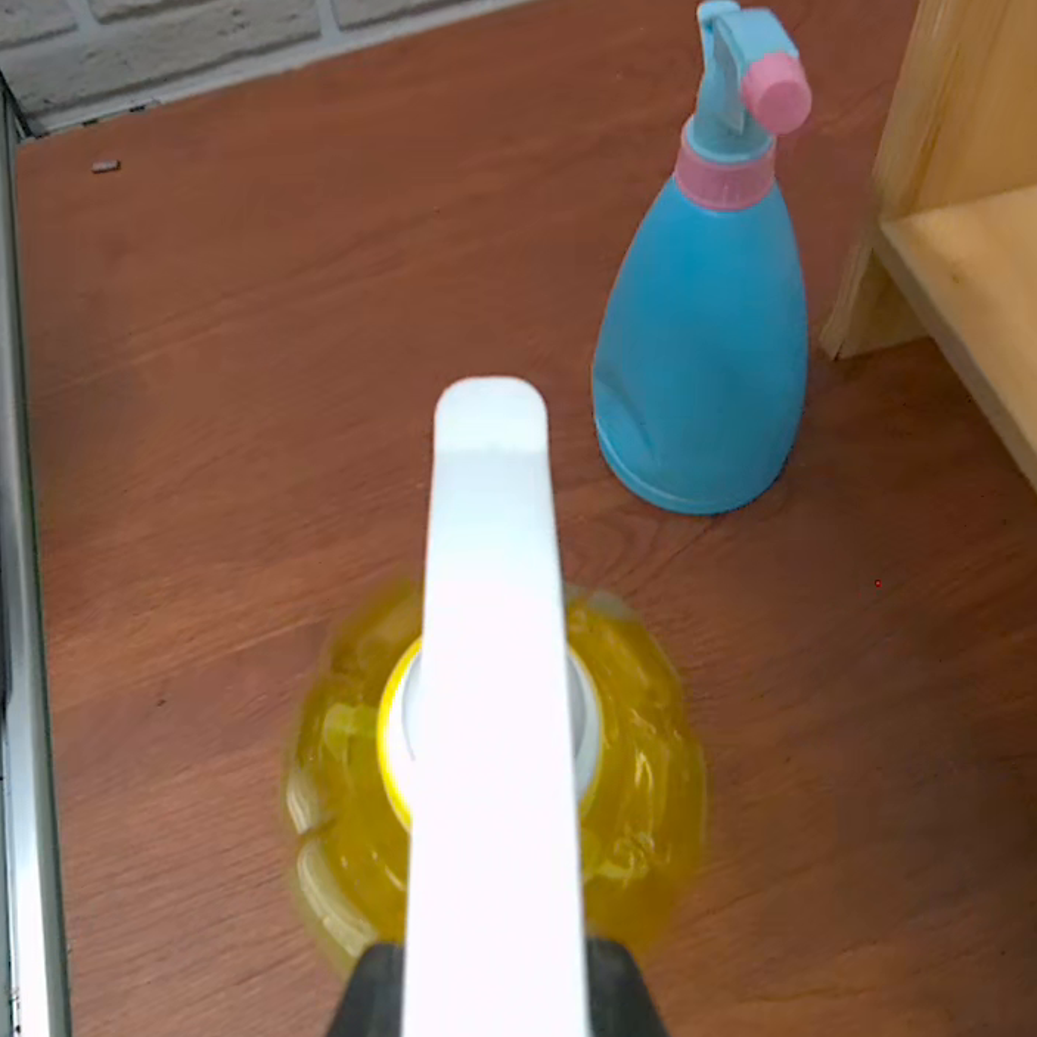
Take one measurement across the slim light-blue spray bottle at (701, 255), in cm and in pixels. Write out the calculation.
Real span ~ 6.0 cm
Endpoints: (634, 240), (804, 278)
Span in the image = sqrt((804 - 634)**2 + (278 - 240)**2) = 174 px
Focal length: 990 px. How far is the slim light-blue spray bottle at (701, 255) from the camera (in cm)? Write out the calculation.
Depth = focal length * real span / span in the image = 990 * 6.0 / 174 = 34.1 cm
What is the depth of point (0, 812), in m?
0.367
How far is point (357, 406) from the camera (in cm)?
45.6
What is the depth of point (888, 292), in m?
0.427
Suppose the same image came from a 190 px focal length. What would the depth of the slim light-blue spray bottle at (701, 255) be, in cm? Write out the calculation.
Depth = focal length * real span / span in the image = 190 * 6.0 / 174 = 6.6 cm
